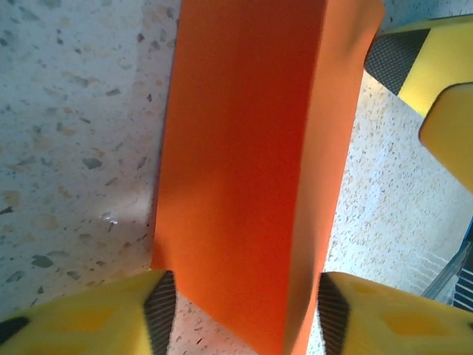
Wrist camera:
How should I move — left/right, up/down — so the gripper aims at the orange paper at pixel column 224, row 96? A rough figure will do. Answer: In the plane perpendicular to the gripper's axis, the tool must move to align with the orange paper by 0.01 m to the left and 0.05 m up.
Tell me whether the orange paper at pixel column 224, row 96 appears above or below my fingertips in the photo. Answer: The orange paper at pixel column 224, row 96 appears above the fingertips in the photo.
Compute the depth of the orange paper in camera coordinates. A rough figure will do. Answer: Looking through the camera, the orange paper is about 0.07 m away.
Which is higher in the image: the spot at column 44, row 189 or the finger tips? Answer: The spot at column 44, row 189 is higher in the image.
